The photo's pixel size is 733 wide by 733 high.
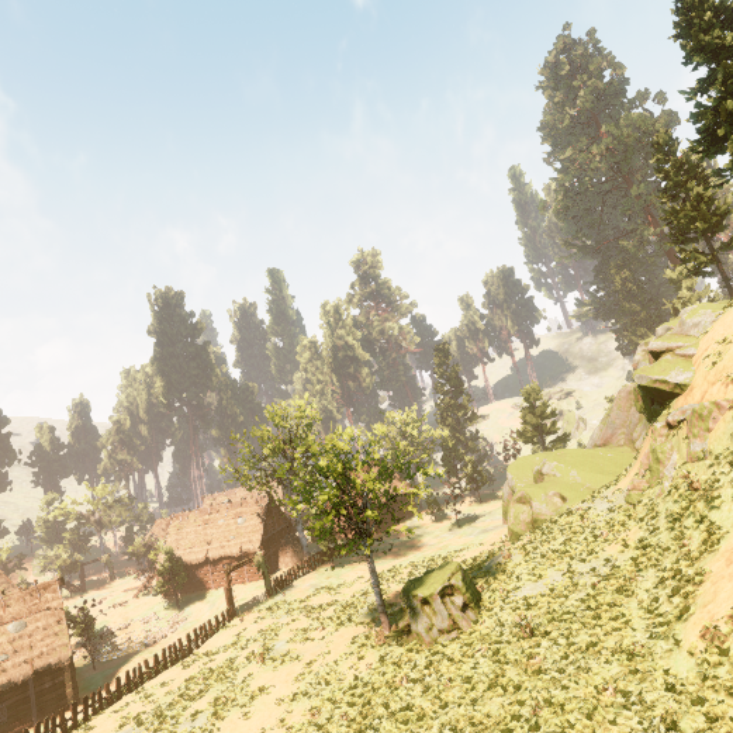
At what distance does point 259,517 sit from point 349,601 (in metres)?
20.5

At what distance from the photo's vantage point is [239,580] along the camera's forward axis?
4652 centimetres

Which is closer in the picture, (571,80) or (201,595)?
(201,595)

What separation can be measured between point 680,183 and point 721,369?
1009 inches

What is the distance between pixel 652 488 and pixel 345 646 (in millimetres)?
16841

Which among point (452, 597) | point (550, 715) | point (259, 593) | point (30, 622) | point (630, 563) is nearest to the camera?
point (550, 715)

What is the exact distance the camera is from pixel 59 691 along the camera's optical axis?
1170 inches

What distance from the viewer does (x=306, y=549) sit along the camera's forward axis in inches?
1692

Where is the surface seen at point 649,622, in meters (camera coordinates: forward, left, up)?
(14.02, -8.72, -7.92)

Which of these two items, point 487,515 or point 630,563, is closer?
point 630,563

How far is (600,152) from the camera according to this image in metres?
63.6

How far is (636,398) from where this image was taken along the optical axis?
27229 millimetres

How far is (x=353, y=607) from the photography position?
95.8 ft

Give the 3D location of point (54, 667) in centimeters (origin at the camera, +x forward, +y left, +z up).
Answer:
(2958, 2071, -1996)

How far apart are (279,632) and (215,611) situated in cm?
1606

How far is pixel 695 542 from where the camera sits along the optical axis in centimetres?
1582

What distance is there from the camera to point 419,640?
64.8 feet

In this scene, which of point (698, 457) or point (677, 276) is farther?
point (677, 276)

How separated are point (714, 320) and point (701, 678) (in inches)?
696

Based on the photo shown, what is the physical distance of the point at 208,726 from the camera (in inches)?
794

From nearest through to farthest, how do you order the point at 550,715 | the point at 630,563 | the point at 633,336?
the point at 550,715
the point at 630,563
the point at 633,336

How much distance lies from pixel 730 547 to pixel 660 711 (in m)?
5.82

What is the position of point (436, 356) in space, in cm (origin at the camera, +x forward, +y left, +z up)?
(7283, -1128, 153)
